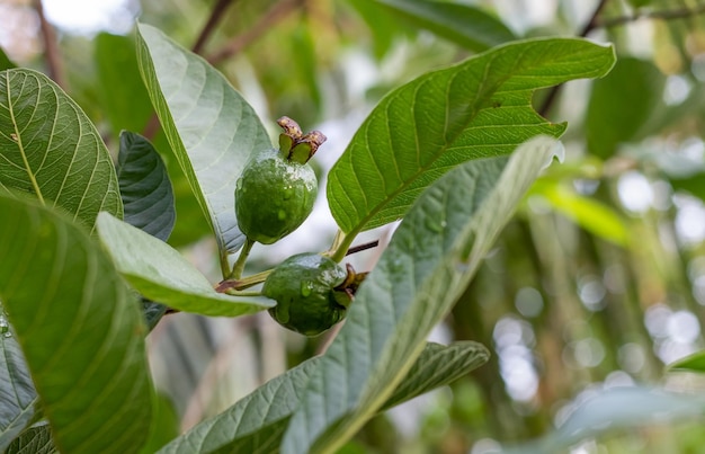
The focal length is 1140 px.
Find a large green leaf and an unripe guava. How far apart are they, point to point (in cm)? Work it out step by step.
Large green leaf: at (452, 124), depth ≈ 38.0 cm
Unripe guava: at (308, 293), depth ≈ 36.2 cm
Gap in the image plane ≈ 7.3 cm
Depth gap = 38.0 − 36.2 = 1.8 cm
Straight-line distance = √(gap in the image plane² + depth gap²) = √(7.3² + 1.8²) = 7.5 cm
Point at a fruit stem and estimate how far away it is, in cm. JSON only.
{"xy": [241, 259], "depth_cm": 39.3}
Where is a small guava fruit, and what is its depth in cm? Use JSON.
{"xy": [278, 186], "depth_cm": 38.0}
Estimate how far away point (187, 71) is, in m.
0.44
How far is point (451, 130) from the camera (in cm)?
38.2
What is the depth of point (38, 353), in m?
0.31
